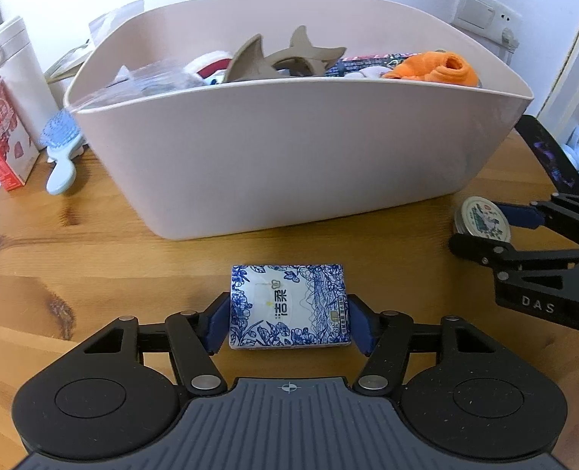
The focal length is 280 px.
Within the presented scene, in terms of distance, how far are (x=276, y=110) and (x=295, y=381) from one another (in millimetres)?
85

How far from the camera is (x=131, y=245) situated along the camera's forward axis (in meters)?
0.183

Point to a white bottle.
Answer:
[14,71]

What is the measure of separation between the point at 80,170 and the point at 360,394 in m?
0.293

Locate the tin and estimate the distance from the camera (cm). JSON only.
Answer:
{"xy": [482, 216], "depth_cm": 17.9}

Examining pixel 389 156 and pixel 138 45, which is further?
pixel 138 45

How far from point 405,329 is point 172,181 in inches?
4.36

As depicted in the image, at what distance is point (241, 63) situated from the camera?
0.429 ft

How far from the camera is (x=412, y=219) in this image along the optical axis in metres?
0.200

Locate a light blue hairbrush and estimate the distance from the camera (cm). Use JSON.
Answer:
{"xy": [60, 151], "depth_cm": 20.6}

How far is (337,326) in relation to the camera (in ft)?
0.429

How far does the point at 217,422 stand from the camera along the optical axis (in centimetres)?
4.7

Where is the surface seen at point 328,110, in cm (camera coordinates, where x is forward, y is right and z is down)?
(9.8, 1.5, -4.6)

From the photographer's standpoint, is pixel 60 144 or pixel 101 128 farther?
pixel 60 144

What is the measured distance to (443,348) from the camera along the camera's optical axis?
2.77 inches

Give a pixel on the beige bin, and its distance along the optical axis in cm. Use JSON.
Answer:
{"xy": [291, 159], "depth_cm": 11.9}

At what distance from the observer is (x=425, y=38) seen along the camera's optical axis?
0.682 feet

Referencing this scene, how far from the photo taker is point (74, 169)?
0.196 meters

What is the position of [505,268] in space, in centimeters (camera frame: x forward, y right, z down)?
(12.9, 12.6, 2.0)

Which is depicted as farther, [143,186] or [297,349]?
[297,349]

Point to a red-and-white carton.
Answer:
[3,135]

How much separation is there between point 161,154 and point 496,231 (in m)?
0.218

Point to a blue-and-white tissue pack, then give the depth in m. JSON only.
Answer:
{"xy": [289, 306], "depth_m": 0.134}
